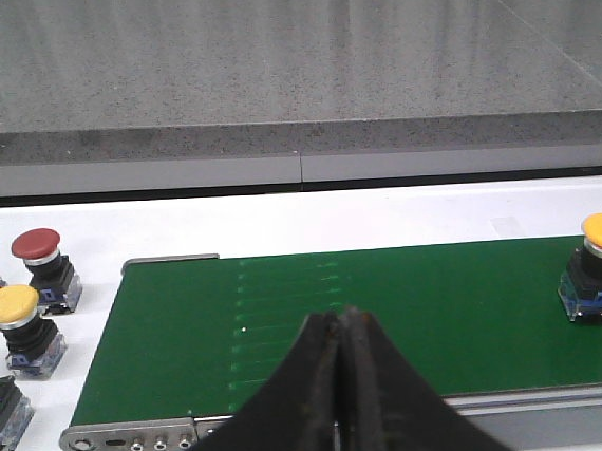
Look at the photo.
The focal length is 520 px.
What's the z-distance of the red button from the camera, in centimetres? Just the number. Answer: 44.5
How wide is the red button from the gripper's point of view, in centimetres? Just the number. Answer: 3.6
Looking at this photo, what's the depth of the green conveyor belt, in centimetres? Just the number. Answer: 37.7
